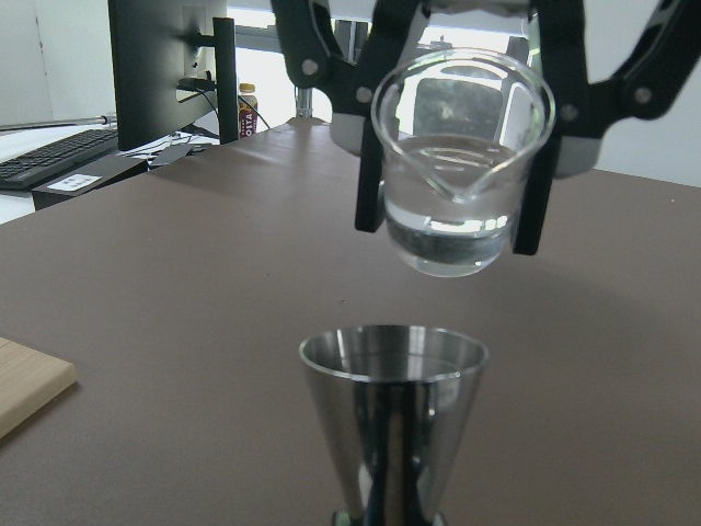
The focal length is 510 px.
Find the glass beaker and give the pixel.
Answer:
(462, 163)

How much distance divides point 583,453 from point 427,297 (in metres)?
0.228

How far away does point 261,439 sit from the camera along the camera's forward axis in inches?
14.17

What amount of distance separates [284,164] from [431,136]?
2.763 ft

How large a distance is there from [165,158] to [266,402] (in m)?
0.844

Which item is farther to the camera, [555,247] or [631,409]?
[555,247]

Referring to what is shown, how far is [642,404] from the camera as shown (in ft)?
1.405

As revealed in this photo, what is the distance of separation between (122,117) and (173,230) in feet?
0.918

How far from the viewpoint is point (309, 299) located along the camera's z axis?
53.4cm

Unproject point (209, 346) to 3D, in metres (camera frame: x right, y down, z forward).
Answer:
(-0.124, 0.071, 0.449)

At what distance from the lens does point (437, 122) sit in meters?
0.136

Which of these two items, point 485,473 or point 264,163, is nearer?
point 485,473

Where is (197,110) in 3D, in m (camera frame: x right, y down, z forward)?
(-0.323, -0.328, 1.073)

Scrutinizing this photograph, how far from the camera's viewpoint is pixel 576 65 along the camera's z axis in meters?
0.132

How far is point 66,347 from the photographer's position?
1.411ft

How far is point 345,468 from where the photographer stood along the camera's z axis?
12.1 cm

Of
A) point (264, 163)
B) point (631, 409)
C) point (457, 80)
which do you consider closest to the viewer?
point (457, 80)

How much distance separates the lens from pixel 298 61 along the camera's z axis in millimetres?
153
